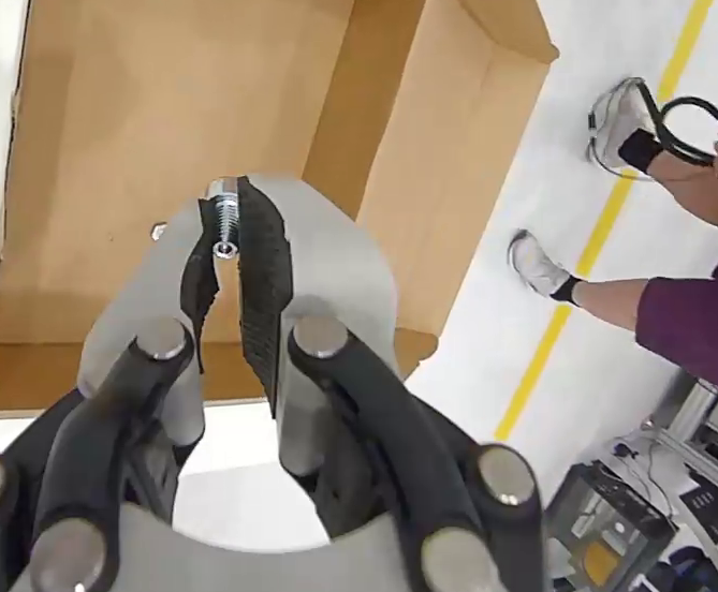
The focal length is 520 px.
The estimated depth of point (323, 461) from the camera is 10 cm.
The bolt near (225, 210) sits 12 cm from the camera.
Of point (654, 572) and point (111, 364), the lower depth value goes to point (111, 364).
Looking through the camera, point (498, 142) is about 53 cm away.
